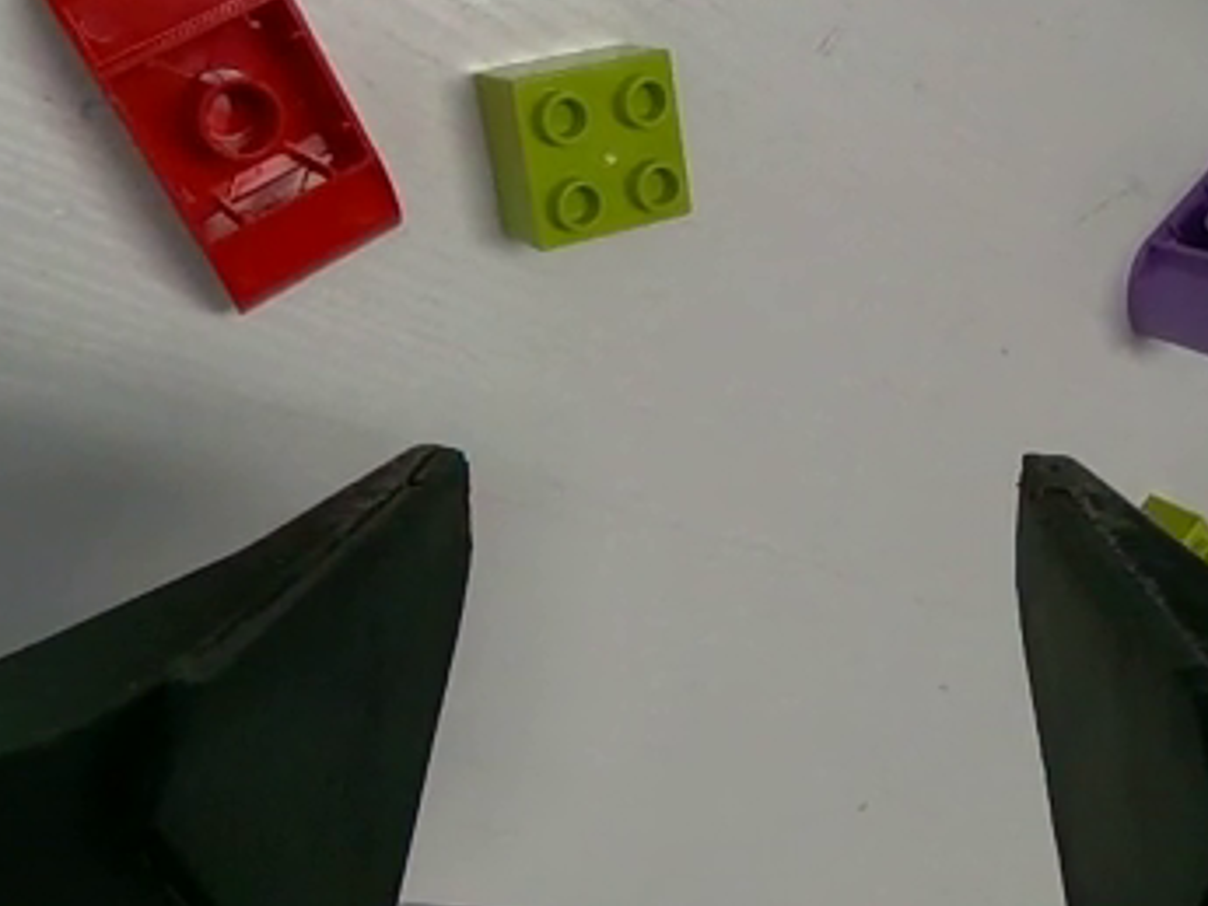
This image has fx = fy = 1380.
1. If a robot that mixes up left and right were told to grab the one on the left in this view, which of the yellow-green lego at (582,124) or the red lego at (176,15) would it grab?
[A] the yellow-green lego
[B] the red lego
[A]
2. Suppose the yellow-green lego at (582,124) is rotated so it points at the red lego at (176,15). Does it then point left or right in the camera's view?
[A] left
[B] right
[A]
